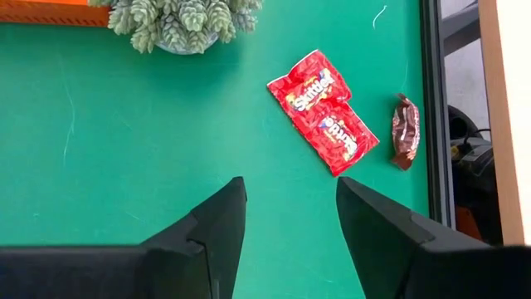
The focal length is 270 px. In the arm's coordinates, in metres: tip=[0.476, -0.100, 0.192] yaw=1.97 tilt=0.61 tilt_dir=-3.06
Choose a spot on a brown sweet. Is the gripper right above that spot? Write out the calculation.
Brown sweet: pixel (406, 131)
Going straight down, the gripper lands at: (237, 201)
Gap right in the picture ≈ 0.198 m
Gap up in the picture ≈ 0.083 m
Picture right, in the arm's axes = (cos(yaw), sin(yaw)) = (cos(1.97), sin(1.97)) = (-0.389, 0.921)
Picture up, in the arm's axes = (-sin(yaw), cos(yaw)) = (-0.921, -0.389)
Move = gap right * picture right + gap up * picture up = 0.198 * (-0.389, 0.921) + 0.083 * (-0.921, -0.389) = (-0.153, 0.150) m
New position = tip + move = (0.476, -0.100) + (-0.153, 0.150) = (0.323, 0.050) m
Length of the move = sqrt((-0.153)^2 + 0.150^2) = 0.214 m
Lined up (within 0.02 m)? 0.214 >= 0.02, so no
